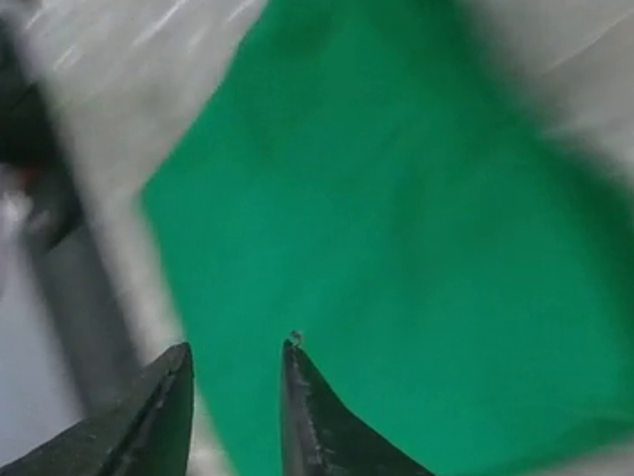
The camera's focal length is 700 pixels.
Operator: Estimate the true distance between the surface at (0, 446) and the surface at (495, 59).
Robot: 58.5 cm
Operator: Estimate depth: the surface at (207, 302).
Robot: 36.9 cm
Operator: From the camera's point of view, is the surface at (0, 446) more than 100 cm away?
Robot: No
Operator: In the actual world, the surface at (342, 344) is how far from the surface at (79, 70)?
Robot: 29.6 cm
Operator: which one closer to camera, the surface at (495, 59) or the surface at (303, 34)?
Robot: The surface at (495, 59)
